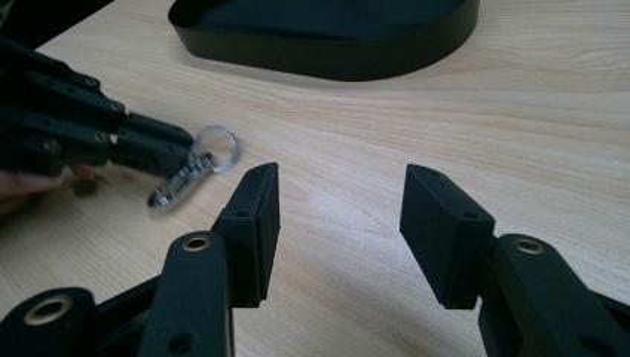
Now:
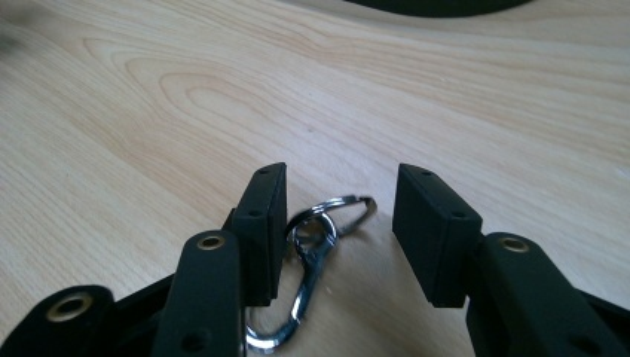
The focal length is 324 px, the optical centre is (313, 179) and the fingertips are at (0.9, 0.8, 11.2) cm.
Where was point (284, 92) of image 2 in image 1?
[255, 141]
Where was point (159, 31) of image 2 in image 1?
[173, 108]
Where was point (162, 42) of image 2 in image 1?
[174, 115]
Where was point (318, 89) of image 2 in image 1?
[278, 137]
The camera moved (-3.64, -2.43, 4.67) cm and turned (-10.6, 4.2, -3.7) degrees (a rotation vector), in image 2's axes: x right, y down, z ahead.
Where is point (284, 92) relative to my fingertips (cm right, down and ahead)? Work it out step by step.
Same point in image 1: (255, 141)
Lens distortion: small
With the camera's turn undone = (255, 141) rotated by (10.6, -4.2, 3.7) degrees = (232, 72)
Shift in x = 232 - 284 = -52 px
Pixels from centre = 232 - 313 = -81 px
Depth = (focal length × move right - pixels from centre × move ahead) / shift = (324 × (-3.64) - (-81) × 4.67) / (-52) = (-1179.36 - (-378.27)) / (-52) = -801.09 / (-52) = 15.4 cm
Right of the camera = (x - centre x) × depth / focal length = (284 - 313) × 15.4 / 324 = -1.4 cm
Down from the camera = (y - centre y) × depth / focal length = (92 - 179) × 15.4 / 324 = -4.1 cm
Offset = (right, down, depth) - fingertips = (-1.4, -4.1, 15.4) - (0.9, 0.8, 11.2) = (-2.3, -4.9, 4.2) cm
Between the fingers? no
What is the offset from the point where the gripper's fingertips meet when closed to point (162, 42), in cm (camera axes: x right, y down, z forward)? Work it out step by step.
Same point in image 1: (174, 115)
Lens distortion: small
With the camera's turn undone = (174, 115) rotated by (10.6, -4.2, 3.7) degrees = (142, 35)
Shift in x = 142 - 162 = -20 px
Pixels from centre = 142 - 313 = -171 px
Depth = (focal length × move right - pixels from centre × move ahead) / shift = (324 × (-3.64) - (-171) × 4.67) / (-20) = (-1179.36 - (-798.57)) / (-20) = -380.79 / (-20) = 19.0 cm
Right of the camera ≈ -9.0 cm
Down from the camera ≈ -8.2 cm
Offset = (right, down, depth) - fingertips = (-9.0, -8.2, 19.0) - (0.9, 0.8, 11.2) = (-9.9, -9.0, 7.8) cm
Between the fingers? no
